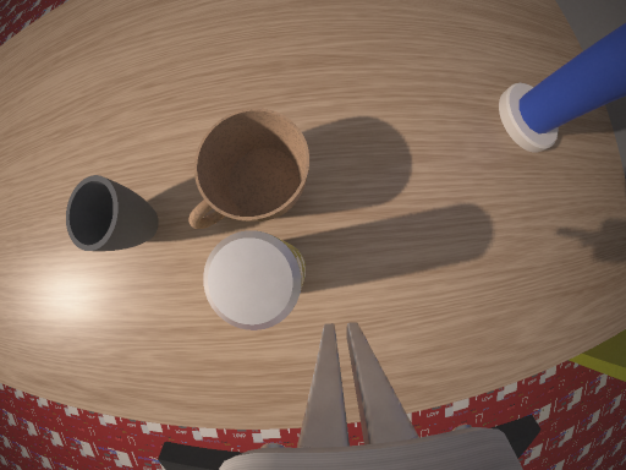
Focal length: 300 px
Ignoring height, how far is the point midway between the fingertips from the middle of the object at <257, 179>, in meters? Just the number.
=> 0.112
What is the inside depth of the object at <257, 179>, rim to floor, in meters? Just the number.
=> 0.067
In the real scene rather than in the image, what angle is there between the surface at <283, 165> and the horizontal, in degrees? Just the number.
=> 0
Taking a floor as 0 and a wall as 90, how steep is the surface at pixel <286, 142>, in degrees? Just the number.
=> 82
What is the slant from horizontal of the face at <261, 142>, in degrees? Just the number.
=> 79
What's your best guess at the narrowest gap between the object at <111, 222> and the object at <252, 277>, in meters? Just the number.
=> 0.097
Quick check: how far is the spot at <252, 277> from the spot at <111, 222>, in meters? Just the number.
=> 0.136
